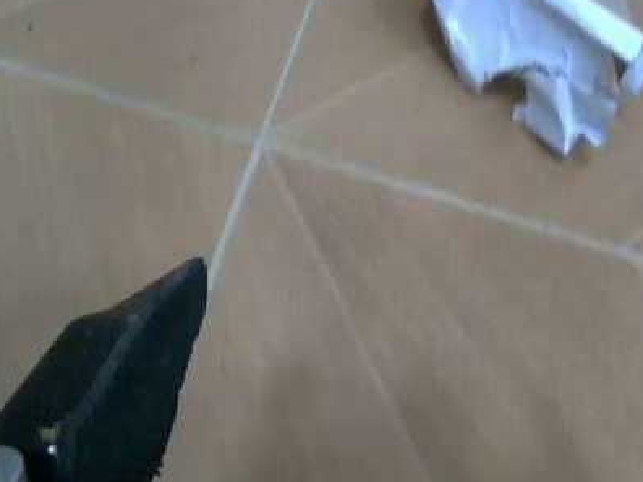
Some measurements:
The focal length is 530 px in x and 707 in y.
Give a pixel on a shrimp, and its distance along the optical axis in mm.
can't see any shrimp
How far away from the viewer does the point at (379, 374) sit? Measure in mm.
248 millimeters
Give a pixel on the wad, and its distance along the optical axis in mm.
(530, 25), 287 millimeters
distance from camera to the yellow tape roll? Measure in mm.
not in this picture
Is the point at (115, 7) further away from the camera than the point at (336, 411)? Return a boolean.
true
